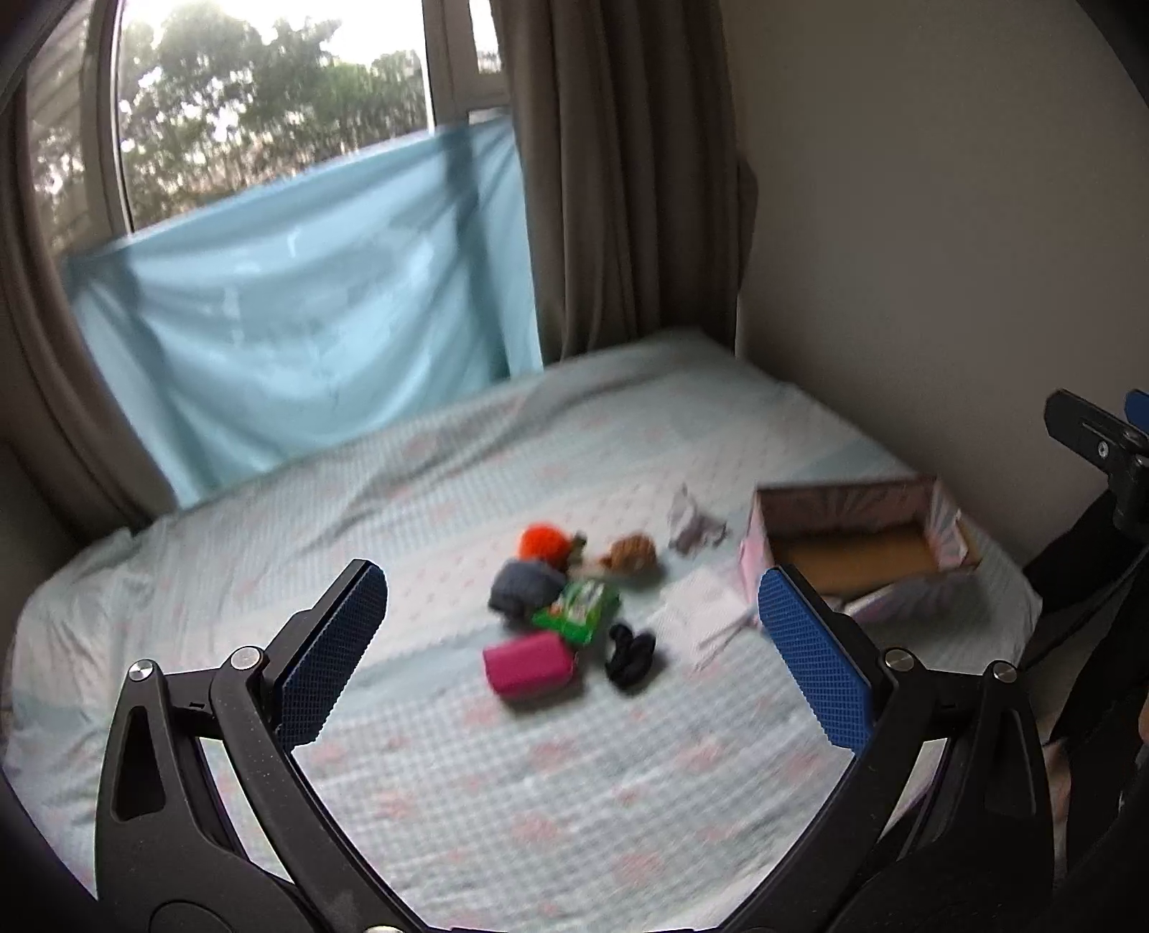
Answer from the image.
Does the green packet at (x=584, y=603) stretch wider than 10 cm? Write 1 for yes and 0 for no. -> 0
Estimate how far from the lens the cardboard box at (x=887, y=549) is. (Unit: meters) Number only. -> 0.551
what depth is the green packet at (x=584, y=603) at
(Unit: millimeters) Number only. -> 537
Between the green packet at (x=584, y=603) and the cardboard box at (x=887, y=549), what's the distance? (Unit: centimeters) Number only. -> 46.7
